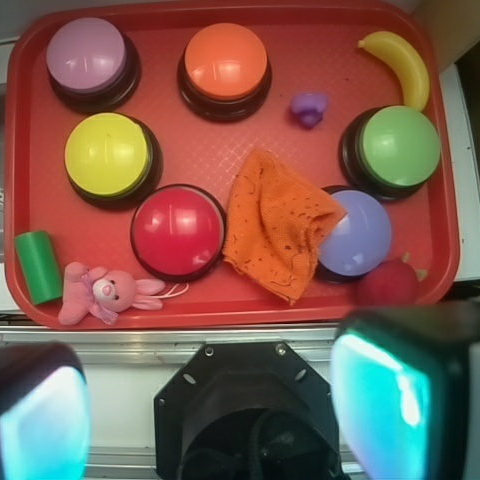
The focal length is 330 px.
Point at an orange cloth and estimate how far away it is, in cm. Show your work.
Pixel: (280, 225)
Endpoints: (244, 274), (304, 178)
Size in pixels = √((304 − 244)² + (274 − 178)²) = 113 px
Actual size ≈ 9.7 cm
Depth = focal length × actual size ÷ size in pixels = 330 × 9.7 ÷ 113 = 28.3 cm
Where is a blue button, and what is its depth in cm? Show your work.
Pixel: (360, 233)
Endpoints: (351, 280), (361, 191)
Size in pixels = √((361 − 351)² + (280 − 191)²) = 90 px
Actual size ≈ 7.5 cm
Depth = focal length × actual size ÷ size in pixels = 330 × 7.5 ÷ 90 = 27.5 cm
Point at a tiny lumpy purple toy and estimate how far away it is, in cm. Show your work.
Pixel: (308, 108)
Endpoints: (290, 111), (325, 111)
Size in pixels = 325 − 290 = 35 px
Actual size ≈ 3.0 cm
Depth = focal length × actual size ÷ size in pixels = 330 × 3.0 ÷ 35 = 28.3 cm
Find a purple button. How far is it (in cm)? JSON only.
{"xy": [89, 56], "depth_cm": 28.6}
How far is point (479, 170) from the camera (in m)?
0.322
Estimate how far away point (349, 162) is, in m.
0.295
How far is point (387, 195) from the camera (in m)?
0.292
